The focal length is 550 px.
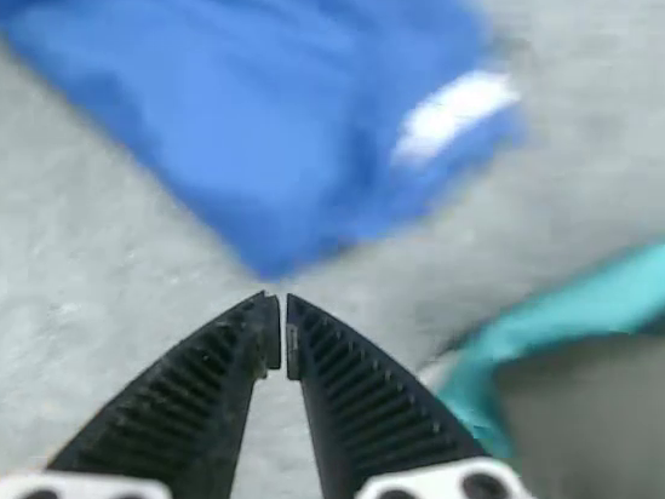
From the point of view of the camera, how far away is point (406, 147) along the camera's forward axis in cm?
21.2

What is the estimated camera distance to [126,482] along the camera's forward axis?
7.5cm

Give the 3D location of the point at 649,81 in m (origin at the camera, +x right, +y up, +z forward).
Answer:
(0.126, 0.067, 0.222)

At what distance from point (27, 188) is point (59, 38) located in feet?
0.17

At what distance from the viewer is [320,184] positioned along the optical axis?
209 mm

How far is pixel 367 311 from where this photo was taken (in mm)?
231

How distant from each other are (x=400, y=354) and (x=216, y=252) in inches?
3.63

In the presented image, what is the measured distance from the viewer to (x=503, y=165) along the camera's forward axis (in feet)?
0.73

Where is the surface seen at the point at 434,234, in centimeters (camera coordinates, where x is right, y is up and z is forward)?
(4.1, 0.6, 22.6)

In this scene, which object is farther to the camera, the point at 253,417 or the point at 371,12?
the point at 253,417

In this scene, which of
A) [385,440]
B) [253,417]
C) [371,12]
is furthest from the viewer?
[253,417]

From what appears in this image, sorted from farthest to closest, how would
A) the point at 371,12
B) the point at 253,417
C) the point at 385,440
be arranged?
1. the point at 253,417
2. the point at 371,12
3. the point at 385,440

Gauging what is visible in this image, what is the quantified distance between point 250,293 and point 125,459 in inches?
5.39

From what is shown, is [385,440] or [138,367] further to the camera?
[138,367]

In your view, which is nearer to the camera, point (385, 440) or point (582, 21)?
point (385, 440)

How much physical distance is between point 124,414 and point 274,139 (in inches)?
5.14

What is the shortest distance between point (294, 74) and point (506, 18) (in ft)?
0.26

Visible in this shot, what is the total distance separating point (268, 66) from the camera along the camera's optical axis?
7.60 inches

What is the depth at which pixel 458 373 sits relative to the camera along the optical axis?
211 millimetres

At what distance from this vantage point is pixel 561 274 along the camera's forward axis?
0.801ft

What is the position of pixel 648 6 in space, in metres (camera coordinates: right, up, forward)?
(0.120, 0.092, 0.211)

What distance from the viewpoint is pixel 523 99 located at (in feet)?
0.70

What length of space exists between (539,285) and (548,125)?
69 mm
